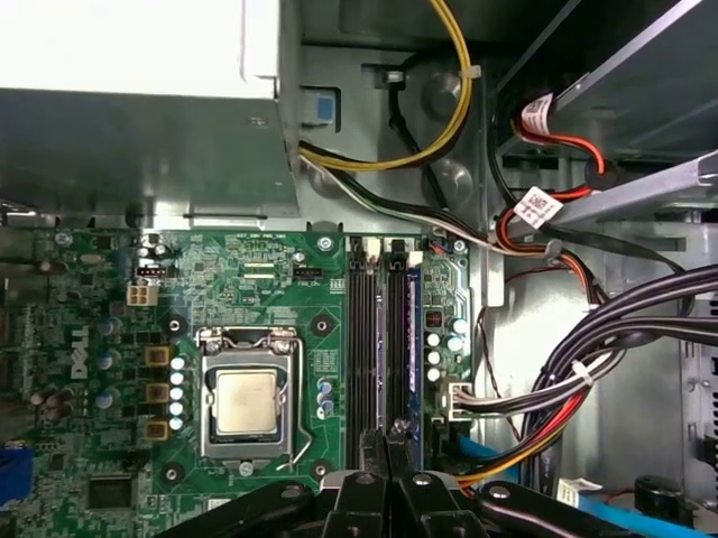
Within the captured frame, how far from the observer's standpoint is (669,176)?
0.399 feet

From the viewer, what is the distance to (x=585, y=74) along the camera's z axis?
0.561 feet

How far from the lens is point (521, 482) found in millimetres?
196

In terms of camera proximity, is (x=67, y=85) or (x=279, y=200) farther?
(x=279, y=200)

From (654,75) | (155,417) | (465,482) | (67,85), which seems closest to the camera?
(67,85)

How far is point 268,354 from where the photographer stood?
0.226 m

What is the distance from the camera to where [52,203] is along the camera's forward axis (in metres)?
0.208

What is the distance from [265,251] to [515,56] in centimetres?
18.1

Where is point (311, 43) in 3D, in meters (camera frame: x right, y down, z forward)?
(-0.026, -0.132, 0.252)

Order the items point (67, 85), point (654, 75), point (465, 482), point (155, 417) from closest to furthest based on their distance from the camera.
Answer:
point (67, 85) → point (654, 75) → point (465, 482) → point (155, 417)

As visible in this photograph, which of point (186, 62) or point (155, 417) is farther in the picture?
point (155, 417)

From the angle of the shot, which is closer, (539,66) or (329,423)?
(539,66)

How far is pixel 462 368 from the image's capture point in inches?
9.21

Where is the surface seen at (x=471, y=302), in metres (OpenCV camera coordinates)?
(0.064, 0.015, 0.250)

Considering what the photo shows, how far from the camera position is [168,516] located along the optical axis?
0.223m

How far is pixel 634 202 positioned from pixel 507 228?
86 mm

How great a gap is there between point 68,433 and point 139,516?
2.15 inches

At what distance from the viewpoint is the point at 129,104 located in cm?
9.8

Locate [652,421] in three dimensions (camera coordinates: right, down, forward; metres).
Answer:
(0.180, 0.090, 0.269)

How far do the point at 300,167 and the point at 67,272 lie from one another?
0.130 meters

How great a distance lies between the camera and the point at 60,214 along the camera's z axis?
22.9 cm

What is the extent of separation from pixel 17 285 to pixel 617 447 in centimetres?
34.1

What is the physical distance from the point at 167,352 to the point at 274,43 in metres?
0.170
